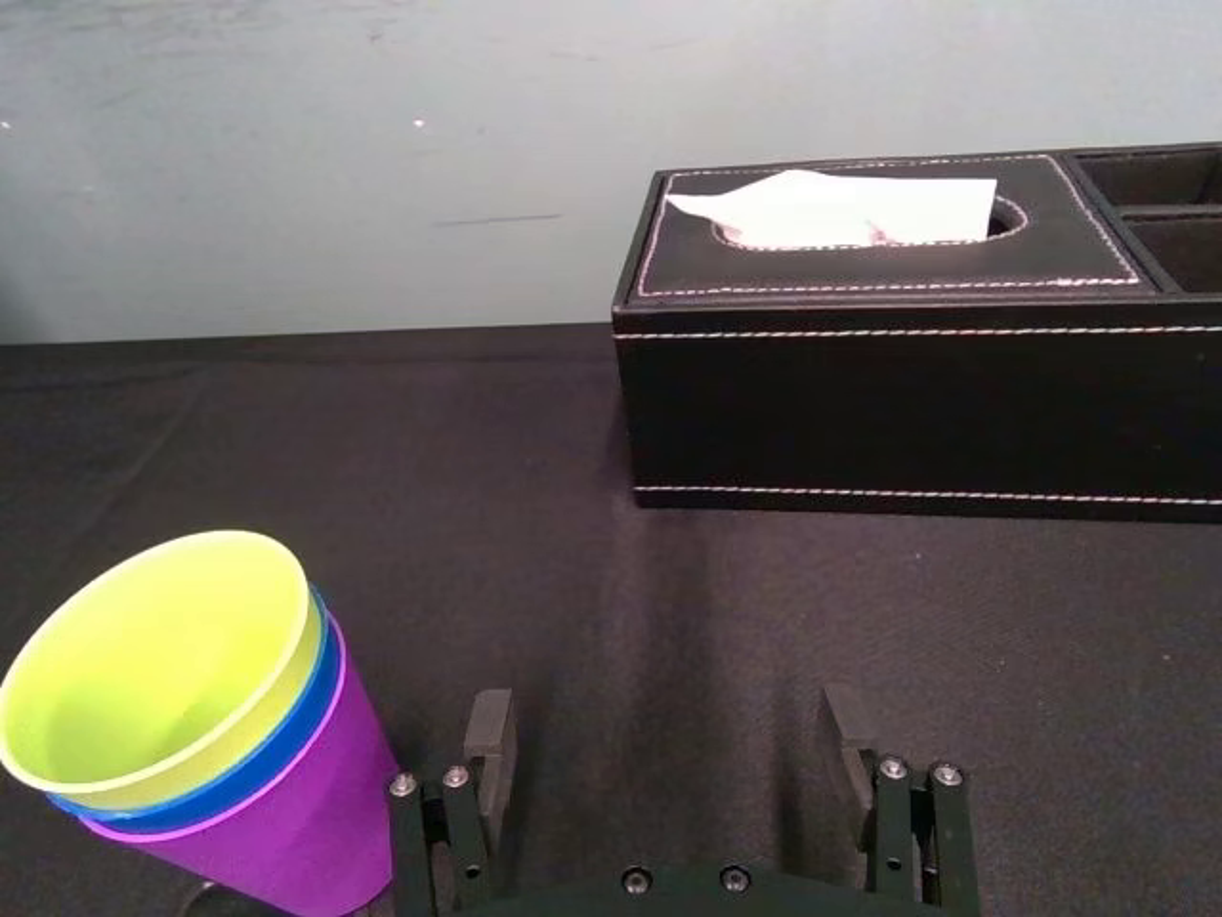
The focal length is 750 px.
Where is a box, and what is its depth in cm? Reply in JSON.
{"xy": [1028, 371], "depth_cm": 24.6}
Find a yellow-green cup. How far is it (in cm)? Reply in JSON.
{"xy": [176, 660], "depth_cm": 19.1}
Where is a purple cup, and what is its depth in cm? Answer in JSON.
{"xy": [302, 845], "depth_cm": 17.2}
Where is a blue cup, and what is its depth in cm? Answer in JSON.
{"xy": [273, 753], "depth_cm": 15.4}
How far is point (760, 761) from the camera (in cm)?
23.2
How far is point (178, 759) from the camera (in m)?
0.141
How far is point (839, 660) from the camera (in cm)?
25.6
